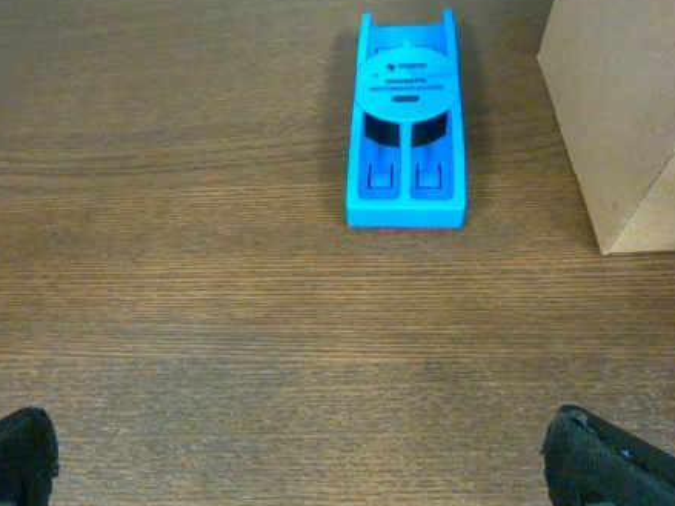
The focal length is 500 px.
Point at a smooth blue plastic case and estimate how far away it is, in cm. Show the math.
Location: (408, 160)
Edges: (352, 119), (462, 119)
Span in the image = 462 − 352 = 110 px
Physical span ≈ 5.1 cm
Distance = focal length × physical span / span in the image = 500 × 5.1 / 110 = 23.2 cm
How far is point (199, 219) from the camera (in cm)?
25.7
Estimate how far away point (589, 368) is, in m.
0.191
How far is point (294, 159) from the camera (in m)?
0.268
